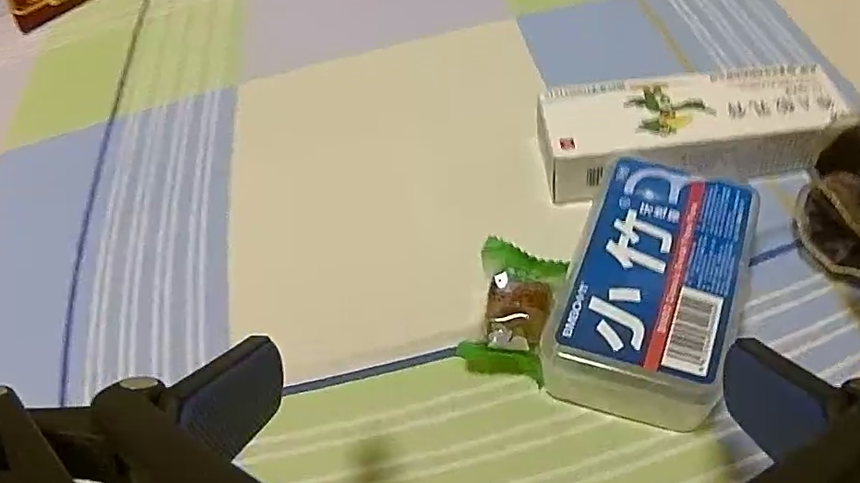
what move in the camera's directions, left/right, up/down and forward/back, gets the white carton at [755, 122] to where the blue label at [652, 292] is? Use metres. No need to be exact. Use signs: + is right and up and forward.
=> [-0.05, -0.06, -0.05]
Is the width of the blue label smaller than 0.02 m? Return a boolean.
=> False
